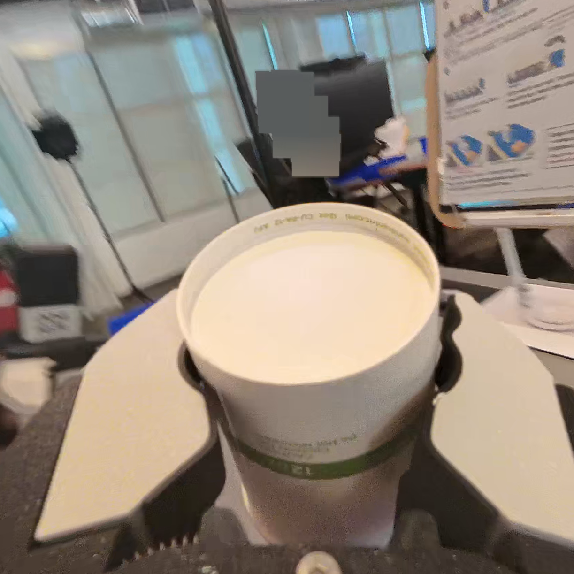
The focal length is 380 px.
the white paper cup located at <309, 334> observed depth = 83 mm.
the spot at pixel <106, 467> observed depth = 67 mm.
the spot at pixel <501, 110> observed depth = 437 mm.
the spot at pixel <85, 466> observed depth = 68 mm.
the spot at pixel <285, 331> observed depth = 86 mm.
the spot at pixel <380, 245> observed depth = 100 mm.
